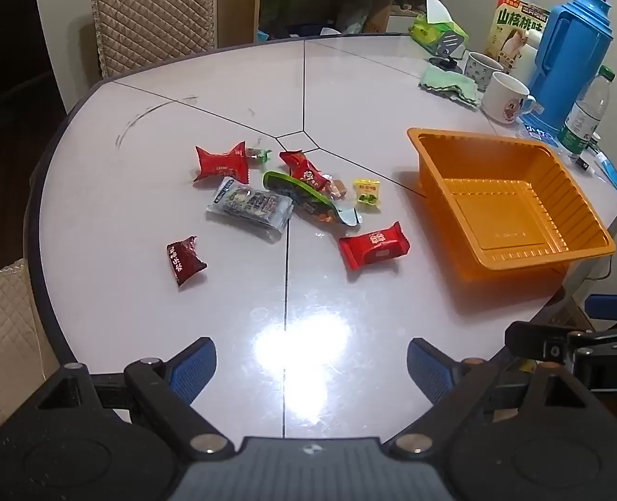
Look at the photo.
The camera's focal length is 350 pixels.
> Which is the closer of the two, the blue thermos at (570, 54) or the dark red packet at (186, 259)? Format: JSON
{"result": "dark red packet"}
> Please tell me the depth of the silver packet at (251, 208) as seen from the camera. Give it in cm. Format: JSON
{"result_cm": 35.9}
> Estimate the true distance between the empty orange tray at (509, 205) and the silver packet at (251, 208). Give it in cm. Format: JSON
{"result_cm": 36.2}
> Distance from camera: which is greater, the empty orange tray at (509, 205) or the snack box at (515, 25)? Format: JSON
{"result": "snack box"}
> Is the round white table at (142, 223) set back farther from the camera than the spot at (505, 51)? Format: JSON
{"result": false}
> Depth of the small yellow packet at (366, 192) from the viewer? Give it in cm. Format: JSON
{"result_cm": 40.5}
